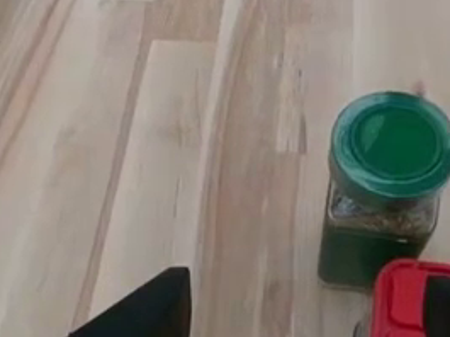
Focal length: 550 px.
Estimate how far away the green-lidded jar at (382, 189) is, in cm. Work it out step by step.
Physical size ≈ 3.9 cm
Edge pixels: (330, 185), (438, 195)
Size in pixels = √((438 - 330)² + (195 - 185)²) = 108 px
Depth = focal length · physical size / size in pixels = 550 · 3.9 / 108 = 19.9 cm
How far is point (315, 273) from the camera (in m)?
0.287
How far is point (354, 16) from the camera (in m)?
0.367
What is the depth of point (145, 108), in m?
0.340
